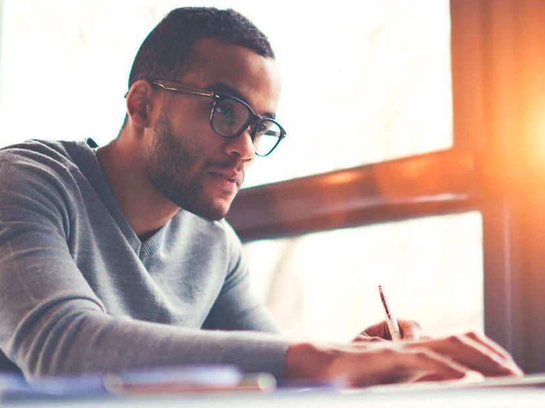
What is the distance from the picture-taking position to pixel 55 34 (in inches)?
103

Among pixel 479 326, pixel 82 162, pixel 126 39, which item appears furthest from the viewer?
pixel 126 39

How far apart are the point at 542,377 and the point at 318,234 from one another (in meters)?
1.26

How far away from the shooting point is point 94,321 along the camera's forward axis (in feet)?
2.73

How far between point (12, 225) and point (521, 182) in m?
1.00

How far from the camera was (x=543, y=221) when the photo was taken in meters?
1.55

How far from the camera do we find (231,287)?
1677 mm

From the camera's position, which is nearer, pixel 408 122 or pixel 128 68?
pixel 408 122

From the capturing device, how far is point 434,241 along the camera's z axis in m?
1.70

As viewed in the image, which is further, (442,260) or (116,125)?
(116,125)

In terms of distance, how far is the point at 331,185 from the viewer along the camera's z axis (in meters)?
1.83

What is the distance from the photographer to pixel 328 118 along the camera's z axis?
1933 mm

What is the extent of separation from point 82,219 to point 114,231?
0.24 feet

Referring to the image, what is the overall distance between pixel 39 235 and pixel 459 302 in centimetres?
96

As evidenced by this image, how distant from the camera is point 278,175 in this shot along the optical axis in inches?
78.3

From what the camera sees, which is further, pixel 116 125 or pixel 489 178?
pixel 116 125

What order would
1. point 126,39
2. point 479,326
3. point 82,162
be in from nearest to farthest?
1. point 82,162
2. point 479,326
3. point 126,39

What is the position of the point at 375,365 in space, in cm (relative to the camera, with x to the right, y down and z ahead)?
(9, 14, 70)

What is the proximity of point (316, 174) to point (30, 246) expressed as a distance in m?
0.97

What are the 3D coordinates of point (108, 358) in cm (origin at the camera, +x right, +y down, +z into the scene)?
(-16, 15, 79)

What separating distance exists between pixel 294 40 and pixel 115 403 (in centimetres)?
168

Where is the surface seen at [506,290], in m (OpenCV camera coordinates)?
(0.48, 0.18, 1.57)

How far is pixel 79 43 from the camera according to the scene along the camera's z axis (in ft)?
8.30
